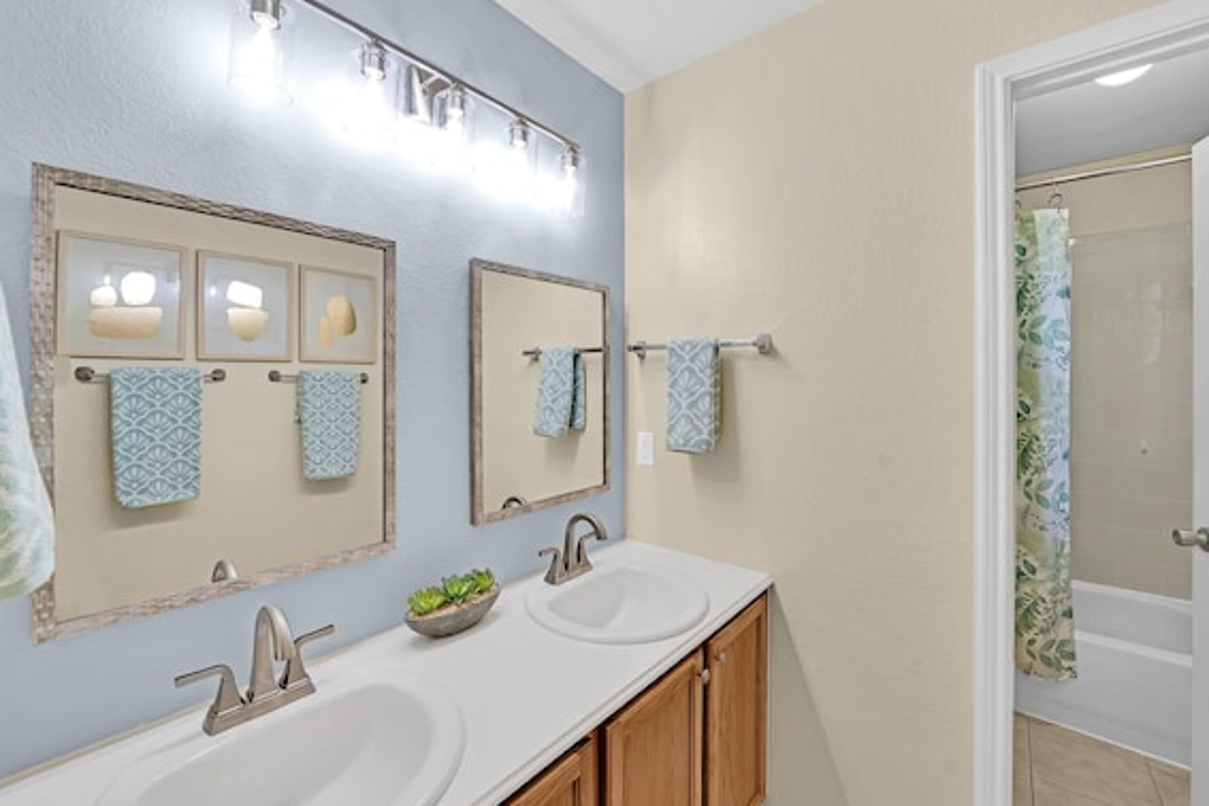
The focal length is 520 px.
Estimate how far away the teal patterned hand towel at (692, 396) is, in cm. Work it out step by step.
Edge pixels: (693, 339), (692, 453)
True span ~ 36.1 cm
Apparent span = sqrt((693 - 692)**2 + (453 - 339)**2) = 114 px
Depth = focal length * true span / apparent span = 520 * 36.1 / 114 = 164.7 cm
